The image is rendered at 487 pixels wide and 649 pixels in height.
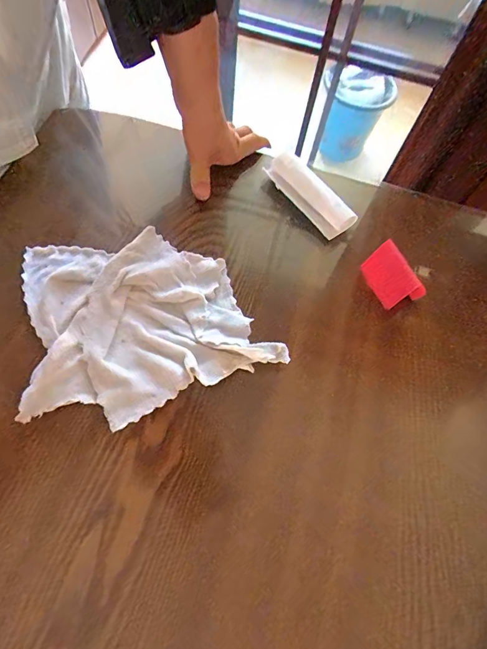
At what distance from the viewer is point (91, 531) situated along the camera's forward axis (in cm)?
31.5

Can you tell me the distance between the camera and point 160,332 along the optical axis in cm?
37.3

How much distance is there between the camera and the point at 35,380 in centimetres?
33.9

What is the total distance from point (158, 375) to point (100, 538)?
142 millimetres

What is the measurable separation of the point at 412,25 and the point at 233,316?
6.307ft

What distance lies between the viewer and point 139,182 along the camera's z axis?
564 mm

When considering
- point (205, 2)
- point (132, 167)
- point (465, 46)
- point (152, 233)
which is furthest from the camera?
point (465, 46)

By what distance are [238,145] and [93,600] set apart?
0.48 metres

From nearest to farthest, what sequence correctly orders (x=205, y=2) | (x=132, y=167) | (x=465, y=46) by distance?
1. (x=205, y=2)
2. (x=132, y=167)
3. (x=465, y=46)

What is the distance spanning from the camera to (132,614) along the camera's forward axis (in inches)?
11.78

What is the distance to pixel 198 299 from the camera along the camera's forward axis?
386mm

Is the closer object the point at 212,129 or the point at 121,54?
the point at 121,54

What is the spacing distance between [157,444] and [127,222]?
1.209 feet

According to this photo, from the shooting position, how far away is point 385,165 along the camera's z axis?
139.7 centimetres

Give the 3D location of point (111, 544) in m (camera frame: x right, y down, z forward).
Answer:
(-0.110, 0.183, 0.313)

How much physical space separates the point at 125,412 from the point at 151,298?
11.7cm

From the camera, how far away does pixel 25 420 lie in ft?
1.08

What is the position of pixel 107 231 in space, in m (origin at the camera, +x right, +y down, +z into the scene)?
(-0.209, -0.143, 0.578)

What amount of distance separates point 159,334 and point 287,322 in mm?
347

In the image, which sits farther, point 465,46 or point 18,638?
point 465,46

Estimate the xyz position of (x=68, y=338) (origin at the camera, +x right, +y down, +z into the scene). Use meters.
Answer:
(-0.168, 0.014, 0.363)

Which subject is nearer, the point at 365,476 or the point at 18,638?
the point at 18,638

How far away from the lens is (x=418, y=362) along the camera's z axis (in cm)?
48.0
